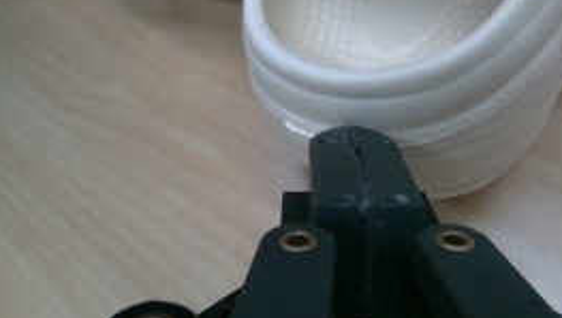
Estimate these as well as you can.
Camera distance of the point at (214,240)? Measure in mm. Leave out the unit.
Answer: 164
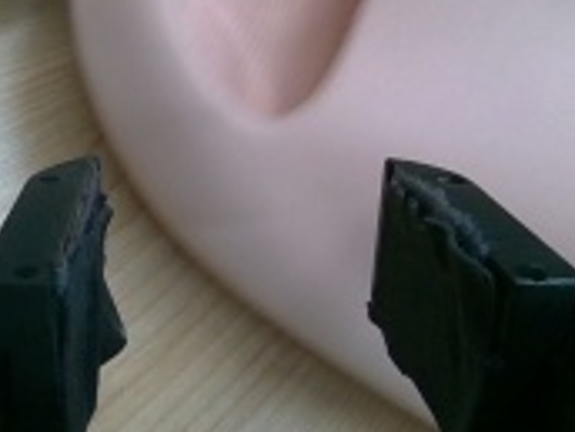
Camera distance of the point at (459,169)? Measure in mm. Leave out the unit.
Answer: 155
